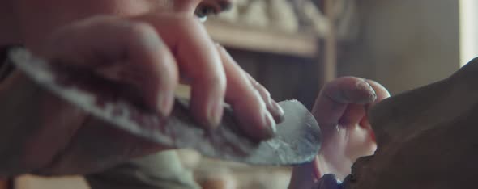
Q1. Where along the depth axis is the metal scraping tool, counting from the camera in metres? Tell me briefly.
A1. I'd estimate 0.392 metres.

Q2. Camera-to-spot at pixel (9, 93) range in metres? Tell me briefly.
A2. The depth is 0.407 metres.

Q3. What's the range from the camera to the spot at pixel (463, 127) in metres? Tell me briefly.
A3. Close to 0.454 metres.

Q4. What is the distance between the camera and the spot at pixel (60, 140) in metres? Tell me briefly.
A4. The depth is 0.419 metres.

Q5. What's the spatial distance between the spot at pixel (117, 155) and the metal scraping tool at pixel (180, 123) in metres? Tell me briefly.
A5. 0.049 metres or so.

